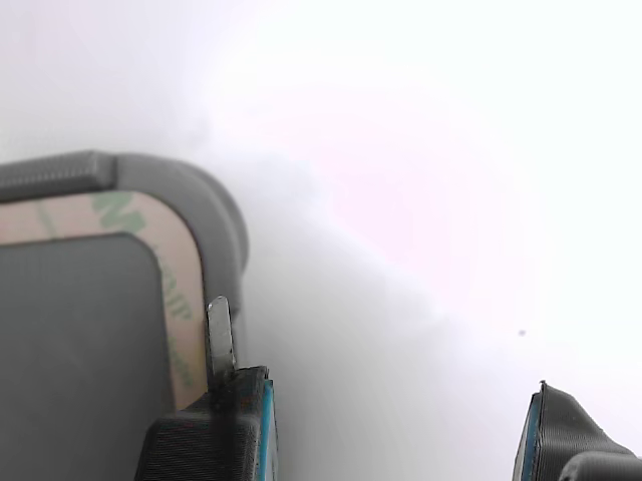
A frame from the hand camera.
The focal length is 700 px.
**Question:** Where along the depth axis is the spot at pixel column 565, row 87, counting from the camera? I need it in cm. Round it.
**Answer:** Approx. 23cm.

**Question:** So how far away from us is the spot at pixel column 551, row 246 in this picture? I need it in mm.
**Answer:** Approx. 241mm.

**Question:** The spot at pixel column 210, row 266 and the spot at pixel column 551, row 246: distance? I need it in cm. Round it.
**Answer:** Approx. 13cm.

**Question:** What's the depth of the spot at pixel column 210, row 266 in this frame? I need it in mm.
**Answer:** Approx. 181mm.

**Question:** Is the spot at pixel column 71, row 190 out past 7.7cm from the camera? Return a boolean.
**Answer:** True

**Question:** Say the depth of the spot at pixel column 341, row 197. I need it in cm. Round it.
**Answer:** Approx. 23cm.

